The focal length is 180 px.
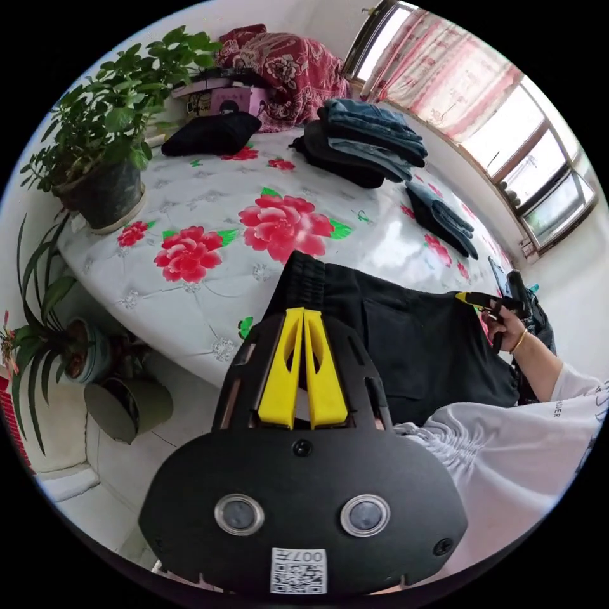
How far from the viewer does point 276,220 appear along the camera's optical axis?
15.32 inches

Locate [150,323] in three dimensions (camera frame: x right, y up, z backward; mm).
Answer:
(-277, -25, -240)

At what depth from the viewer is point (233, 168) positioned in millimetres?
425

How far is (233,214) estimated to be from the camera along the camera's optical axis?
364 millimetres

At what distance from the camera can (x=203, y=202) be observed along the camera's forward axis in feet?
1.165

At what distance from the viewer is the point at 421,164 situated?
0.429m

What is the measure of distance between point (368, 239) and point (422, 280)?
214mm

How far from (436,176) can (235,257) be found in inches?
82.81

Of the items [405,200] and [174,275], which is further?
[405,200]

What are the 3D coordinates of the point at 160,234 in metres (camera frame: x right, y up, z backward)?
(-0.328, 0.165, -0.297)

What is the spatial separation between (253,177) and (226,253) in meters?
0.295

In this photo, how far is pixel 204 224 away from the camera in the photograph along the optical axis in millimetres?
335

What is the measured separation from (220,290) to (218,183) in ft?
1.132

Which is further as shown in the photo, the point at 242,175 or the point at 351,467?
the point at 242,175

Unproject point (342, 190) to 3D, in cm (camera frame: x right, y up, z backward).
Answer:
(11.8, 39.9, -52.1)

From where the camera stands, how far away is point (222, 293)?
0.964 feet

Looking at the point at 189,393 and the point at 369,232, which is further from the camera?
the point at 189,393

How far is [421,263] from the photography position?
51.4cm

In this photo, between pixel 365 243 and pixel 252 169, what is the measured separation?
1.379ft

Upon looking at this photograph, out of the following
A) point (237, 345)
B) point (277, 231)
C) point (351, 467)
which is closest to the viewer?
point (351, 467)

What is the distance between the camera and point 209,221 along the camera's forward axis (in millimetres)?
340

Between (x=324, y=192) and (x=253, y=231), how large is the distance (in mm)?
285

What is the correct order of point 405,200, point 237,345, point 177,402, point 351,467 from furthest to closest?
point 177,402, point 405,200, point 237,345, point 351,467
